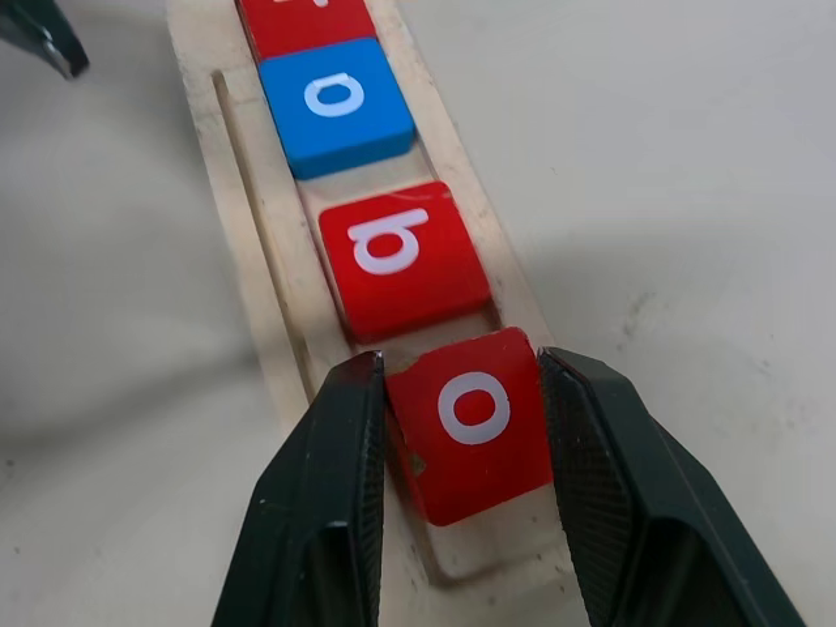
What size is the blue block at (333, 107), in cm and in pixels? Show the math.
True span ≈ 3.1 cm
Edge pixels: (275, 123), (399, 89)
Span in the image = √((399 − 275)² + (123 − 89)²) = 129 px
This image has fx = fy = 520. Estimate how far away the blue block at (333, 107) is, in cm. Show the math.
Depth = focal length × true span / span in the image = 520 × 3.1 / 129 = 12.5 cm
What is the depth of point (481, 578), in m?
0.097
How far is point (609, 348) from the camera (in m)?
0.116
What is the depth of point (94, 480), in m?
0.102
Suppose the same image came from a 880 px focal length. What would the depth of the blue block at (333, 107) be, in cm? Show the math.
Depth = focal length × true span / span in the image = 880 × 3.1 / 129 = 21.1 cm
